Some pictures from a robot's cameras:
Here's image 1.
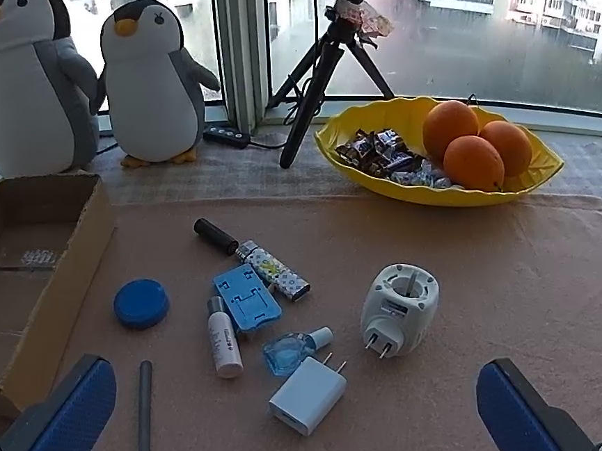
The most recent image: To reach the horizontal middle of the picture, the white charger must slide left.
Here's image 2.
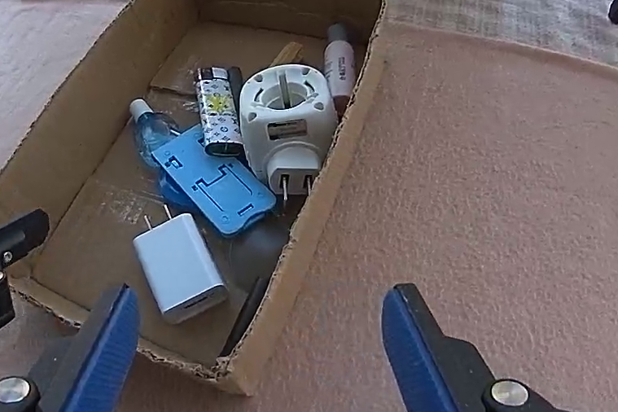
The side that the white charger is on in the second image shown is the left.
